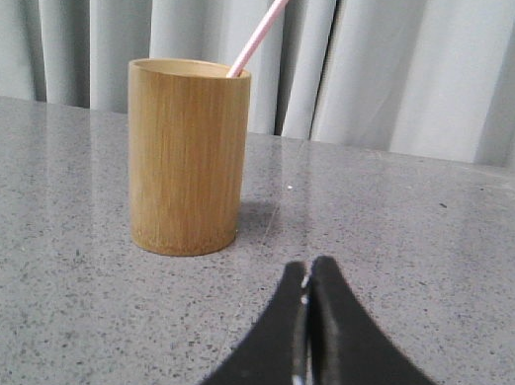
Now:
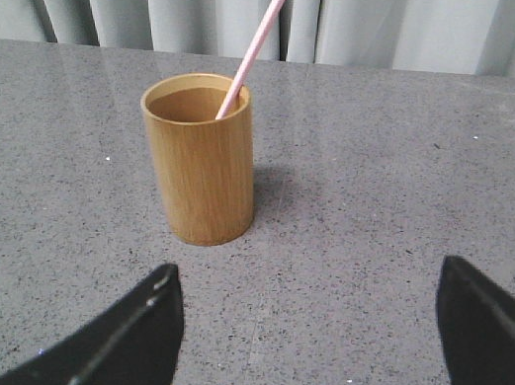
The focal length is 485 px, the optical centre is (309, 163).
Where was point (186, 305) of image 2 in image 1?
[137, 307]
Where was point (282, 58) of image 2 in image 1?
[276, 133]
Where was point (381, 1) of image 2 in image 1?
[379, 84]
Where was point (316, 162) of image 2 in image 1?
[311, 204]
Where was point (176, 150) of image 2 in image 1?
[159, 108]
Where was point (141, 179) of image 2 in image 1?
[108, 197]
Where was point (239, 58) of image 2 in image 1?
hidden
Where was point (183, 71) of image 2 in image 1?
hidden
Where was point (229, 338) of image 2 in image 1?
[190, 344]
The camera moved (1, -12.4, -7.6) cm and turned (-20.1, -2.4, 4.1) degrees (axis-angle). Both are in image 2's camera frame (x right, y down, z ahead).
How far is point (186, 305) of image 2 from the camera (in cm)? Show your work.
In image 1: (137, 307)
Lens distortion: small
Corrected for the turn = (137, 307) rotated by (20.1, 2.4, -4.1) degrees = (171, 143)
Disparity in y = 143 − 305 = -162 px
Pixels from centre = 143 − 163 = -20 px
Depth = (focal length × move down − pixels from centre × move ahead) ÷ disparity = (485 × (-12.4) − (-20) × (-7.6)) ÷ (-162) = (-6014 − 152) ÷ (-162) = -6166 ÷ (-162) = 38.1 cm
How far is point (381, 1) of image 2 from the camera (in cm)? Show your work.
In image 1: (379, 84)
Lens distortion: small
Corrected for the turn = (379, 84) rotated by (20.1, 2.4, -4.1) degrees = (398, -118)
Disparity in y = -118 − 1 = -119 px
Pixels from centre = -118 − 163 = -281 px
Depth = (focal length × move down − pixels from centre × move ahead) ÷ disparity = (485 × (-12.4) − (-281) × (-7.6)) ÷ (-119) = (-6014 − 2135.6) ÷ (-119) = -8149.6 ÷ (-119) = 68.5 cm
